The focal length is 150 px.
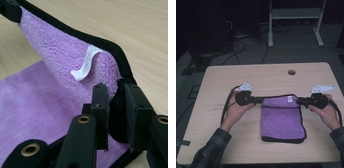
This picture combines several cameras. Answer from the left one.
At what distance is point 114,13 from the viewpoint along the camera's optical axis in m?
0.342

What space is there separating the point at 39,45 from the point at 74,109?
0.284ft

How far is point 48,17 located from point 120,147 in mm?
157

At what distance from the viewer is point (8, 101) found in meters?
0.228

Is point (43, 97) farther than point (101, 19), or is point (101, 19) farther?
point (101, 19)

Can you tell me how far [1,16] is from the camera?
0.442 meters

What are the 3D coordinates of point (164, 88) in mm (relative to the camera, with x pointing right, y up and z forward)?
(104, -6, 188)

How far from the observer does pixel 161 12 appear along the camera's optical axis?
0.310 meters

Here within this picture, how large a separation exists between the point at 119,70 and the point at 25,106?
0.508ft

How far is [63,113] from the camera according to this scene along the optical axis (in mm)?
196

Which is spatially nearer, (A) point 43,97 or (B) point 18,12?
(B) point 18,12

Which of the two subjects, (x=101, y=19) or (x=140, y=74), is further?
(x=101, y=19)

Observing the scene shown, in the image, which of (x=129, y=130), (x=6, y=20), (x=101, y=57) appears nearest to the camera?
(x=129, y=130)

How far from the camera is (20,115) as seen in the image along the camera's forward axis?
20.8 cm

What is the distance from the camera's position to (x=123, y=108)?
94mm

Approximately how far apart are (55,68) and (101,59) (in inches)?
1.85

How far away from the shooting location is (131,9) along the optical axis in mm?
339

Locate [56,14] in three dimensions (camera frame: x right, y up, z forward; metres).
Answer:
(-0.066, 0.172, 0.387)

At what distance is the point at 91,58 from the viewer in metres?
0.114

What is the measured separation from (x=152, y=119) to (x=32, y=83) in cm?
20.7

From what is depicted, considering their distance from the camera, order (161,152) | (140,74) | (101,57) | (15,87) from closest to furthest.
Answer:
(161,152) → (101,57) → (140,74) → (15,87)

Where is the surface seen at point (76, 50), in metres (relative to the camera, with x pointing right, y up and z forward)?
(-0.006, 0.028, 0.131)

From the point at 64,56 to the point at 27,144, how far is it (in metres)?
0.088
